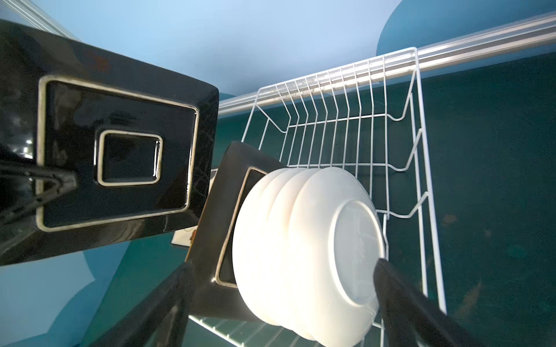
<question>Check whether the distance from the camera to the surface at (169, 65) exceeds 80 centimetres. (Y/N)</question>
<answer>N.</answer>
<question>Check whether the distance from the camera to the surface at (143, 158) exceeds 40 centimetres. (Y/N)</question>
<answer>N.</answer>
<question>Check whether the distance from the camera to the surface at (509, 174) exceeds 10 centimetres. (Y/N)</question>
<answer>Y.</answer>
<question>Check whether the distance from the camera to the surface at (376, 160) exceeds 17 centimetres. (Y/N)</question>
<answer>Y.</answer>
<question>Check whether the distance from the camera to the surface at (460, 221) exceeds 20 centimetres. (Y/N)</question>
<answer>Y.</answer>
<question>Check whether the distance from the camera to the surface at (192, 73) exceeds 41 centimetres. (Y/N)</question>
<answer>Y.</answer>
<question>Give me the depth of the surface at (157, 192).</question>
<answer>23.0 centimetres.</answer>
